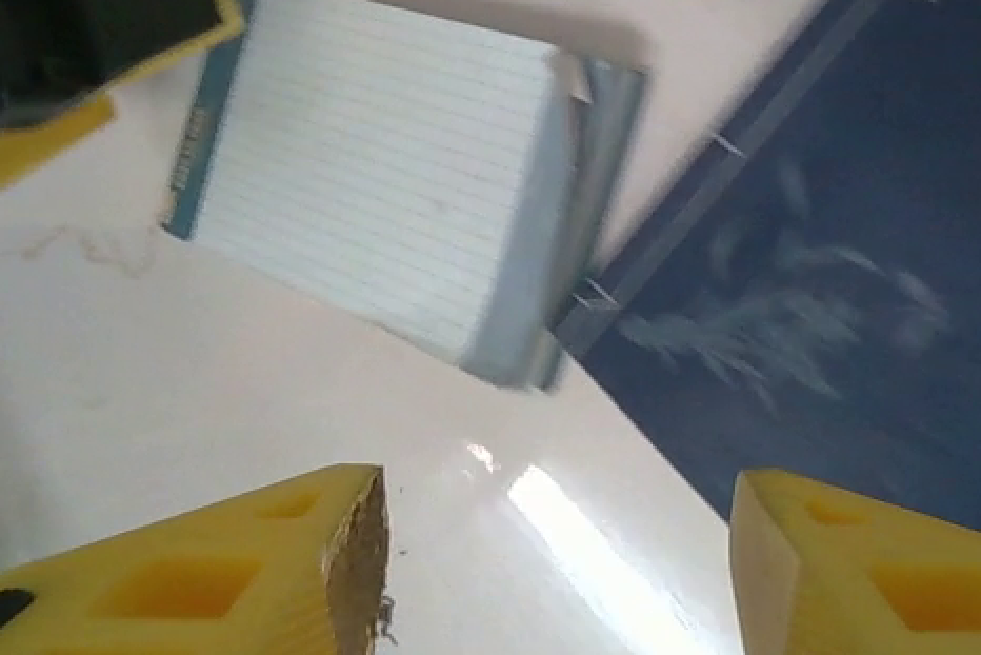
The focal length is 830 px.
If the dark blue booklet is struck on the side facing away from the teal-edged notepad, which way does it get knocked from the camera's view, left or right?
left
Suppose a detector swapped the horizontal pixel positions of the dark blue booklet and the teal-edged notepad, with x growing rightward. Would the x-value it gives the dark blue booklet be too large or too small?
too small
